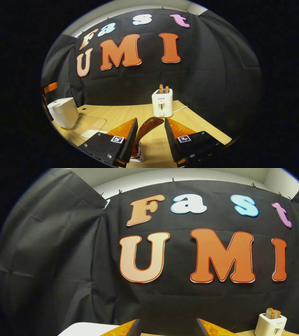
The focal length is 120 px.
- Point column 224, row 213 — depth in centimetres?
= 57.6
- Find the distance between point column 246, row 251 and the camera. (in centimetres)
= 43.8
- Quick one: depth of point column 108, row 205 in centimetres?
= 113.6
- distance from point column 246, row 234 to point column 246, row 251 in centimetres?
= 11.3
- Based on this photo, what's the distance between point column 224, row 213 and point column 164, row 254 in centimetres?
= 48.3
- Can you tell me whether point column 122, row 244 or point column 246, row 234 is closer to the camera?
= point column 246, row 234
